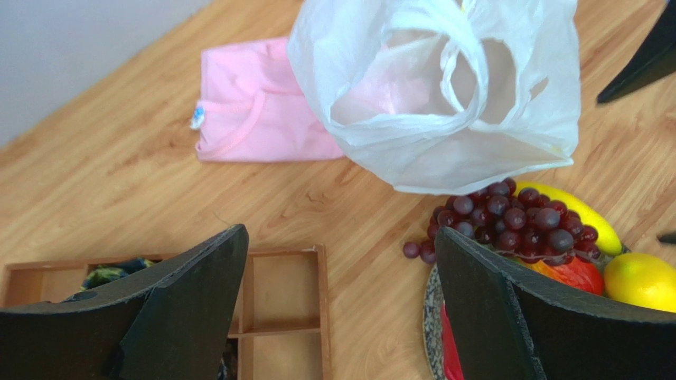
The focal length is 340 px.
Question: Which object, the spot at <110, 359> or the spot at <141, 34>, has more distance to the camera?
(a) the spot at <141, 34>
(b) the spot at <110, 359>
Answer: a

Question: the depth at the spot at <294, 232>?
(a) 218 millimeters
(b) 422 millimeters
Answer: b

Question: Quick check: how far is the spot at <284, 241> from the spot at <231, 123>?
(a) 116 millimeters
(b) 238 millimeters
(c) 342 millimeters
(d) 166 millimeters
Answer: d

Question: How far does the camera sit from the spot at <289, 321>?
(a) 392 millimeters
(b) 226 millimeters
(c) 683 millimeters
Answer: a

